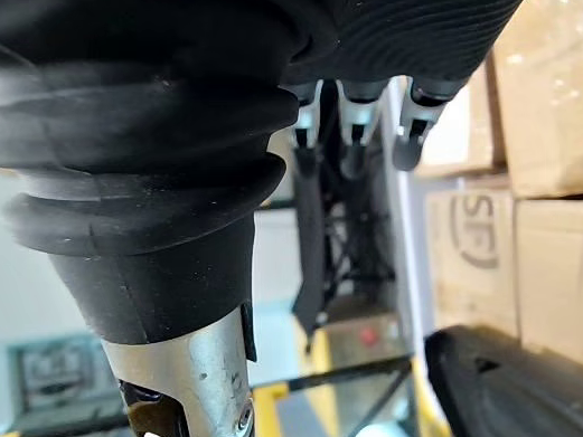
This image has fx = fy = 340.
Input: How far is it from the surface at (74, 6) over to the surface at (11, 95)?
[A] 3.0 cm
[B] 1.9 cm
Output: B
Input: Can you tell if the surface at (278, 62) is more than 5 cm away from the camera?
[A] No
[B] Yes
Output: B
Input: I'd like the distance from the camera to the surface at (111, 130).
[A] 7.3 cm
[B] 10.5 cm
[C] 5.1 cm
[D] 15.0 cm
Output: C
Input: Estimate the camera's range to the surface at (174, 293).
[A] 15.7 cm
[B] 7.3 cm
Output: B
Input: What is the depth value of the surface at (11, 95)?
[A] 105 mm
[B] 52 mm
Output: B
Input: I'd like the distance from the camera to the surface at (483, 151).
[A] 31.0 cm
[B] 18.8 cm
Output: A
